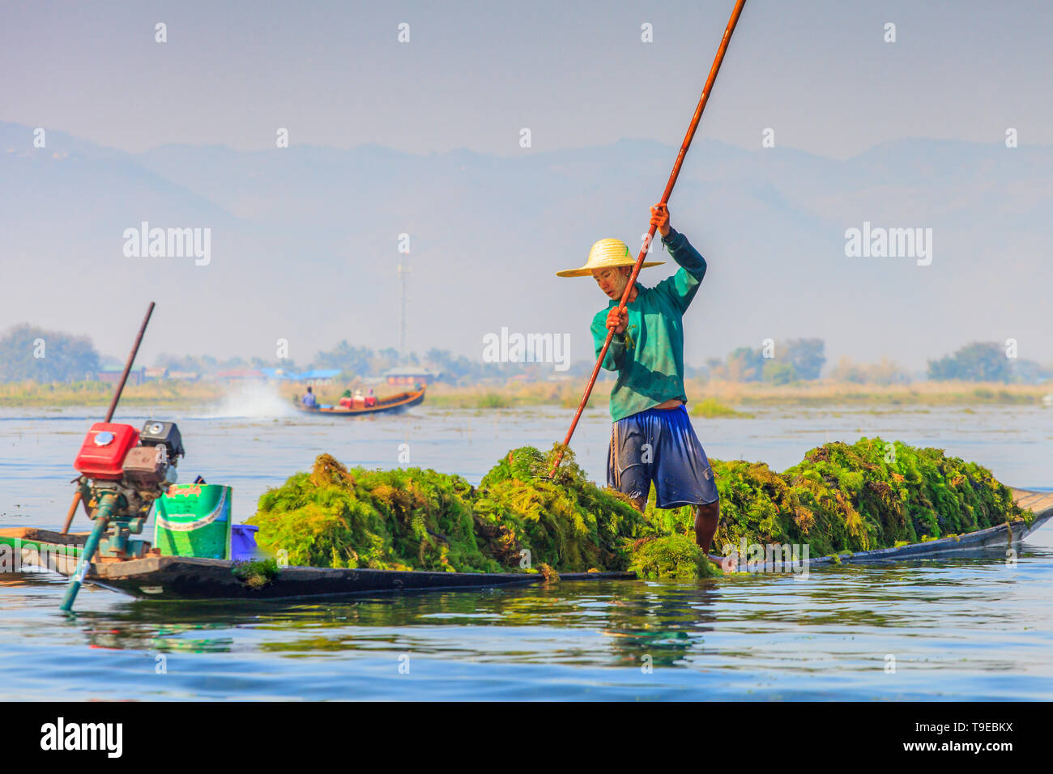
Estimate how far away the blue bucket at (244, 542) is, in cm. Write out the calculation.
Opposite edges: (244, 524), (244, 560)
Actual size ≈ 26.8 cm
Apparent size = 560 - 524 = 36 px
Focal length ≈ 1260 px
Distance = focal length * actual size / apparent size = 1260 * 26.8 / 36 = 938.0 cm
